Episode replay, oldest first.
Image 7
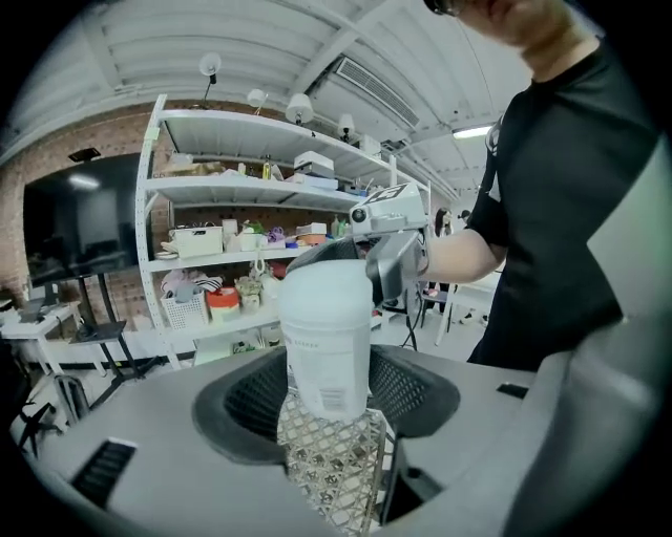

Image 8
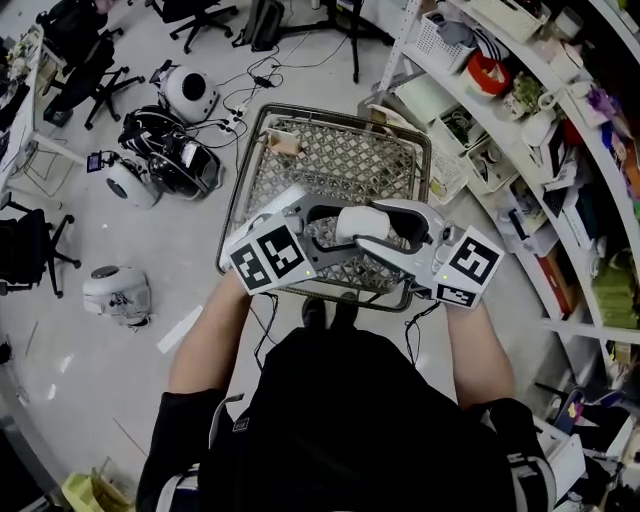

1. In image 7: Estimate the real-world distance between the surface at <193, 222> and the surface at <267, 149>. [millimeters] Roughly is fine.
878 mm.
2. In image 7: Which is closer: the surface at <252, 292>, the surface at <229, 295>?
The surface at <229, 295>.
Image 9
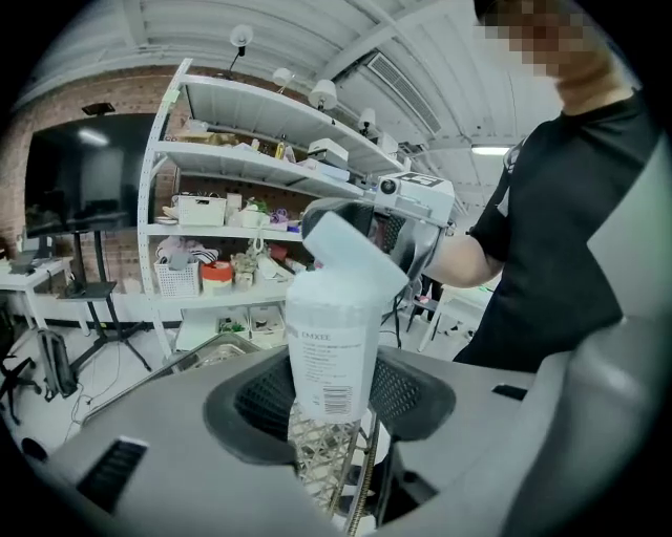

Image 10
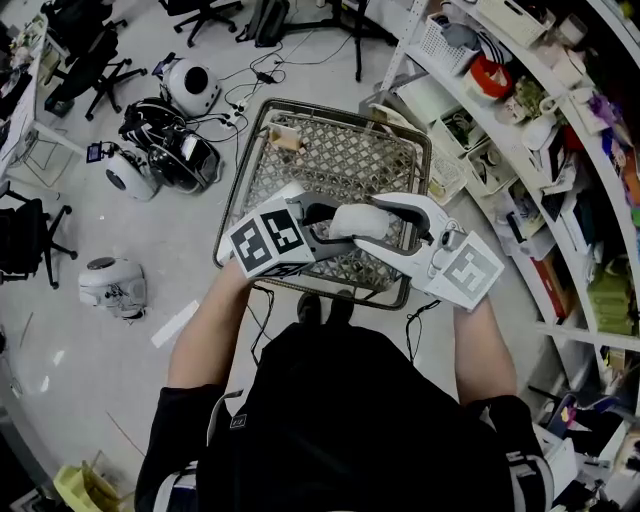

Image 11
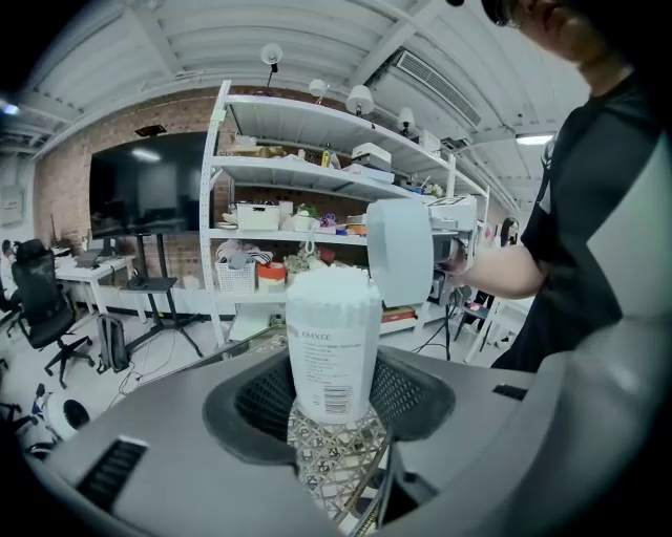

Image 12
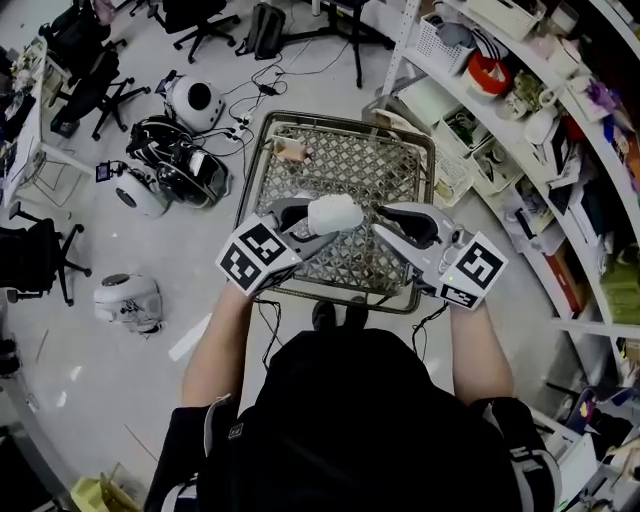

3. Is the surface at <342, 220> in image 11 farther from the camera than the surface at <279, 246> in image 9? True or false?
True.
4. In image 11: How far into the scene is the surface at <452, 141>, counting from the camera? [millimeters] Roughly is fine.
1662 mm.
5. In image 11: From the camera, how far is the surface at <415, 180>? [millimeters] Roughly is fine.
1731 mm.
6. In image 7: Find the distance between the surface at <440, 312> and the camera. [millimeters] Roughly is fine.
2177 mm.
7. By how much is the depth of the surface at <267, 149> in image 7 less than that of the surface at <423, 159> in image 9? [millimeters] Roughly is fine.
1051 mm.
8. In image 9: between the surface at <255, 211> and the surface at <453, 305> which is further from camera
The surface at <453, 305>.
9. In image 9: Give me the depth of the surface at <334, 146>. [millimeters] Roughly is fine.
971 mm.
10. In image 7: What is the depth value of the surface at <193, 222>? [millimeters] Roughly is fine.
1066 mm.
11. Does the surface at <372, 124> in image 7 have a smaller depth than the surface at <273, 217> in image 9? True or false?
False.
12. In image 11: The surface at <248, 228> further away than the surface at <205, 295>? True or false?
False.
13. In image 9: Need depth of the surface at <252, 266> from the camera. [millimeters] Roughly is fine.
1037 mm.
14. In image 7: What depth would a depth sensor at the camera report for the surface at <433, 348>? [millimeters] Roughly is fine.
1433 mm.
